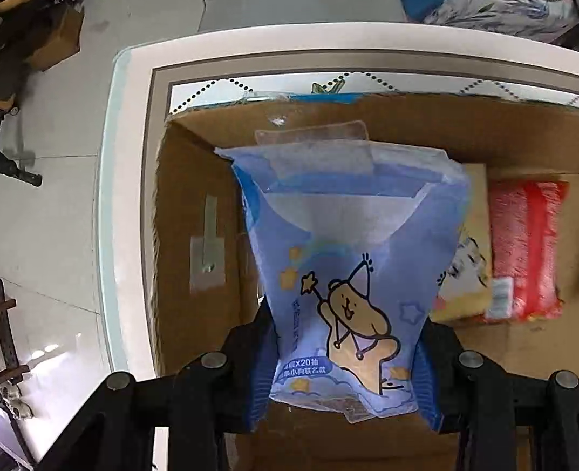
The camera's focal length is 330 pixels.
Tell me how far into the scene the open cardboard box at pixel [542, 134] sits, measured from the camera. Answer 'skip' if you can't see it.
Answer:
~12.7 cm
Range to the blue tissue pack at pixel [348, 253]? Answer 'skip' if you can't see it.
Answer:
~8.8 cm
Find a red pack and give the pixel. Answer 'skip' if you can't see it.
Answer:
[526, 248]
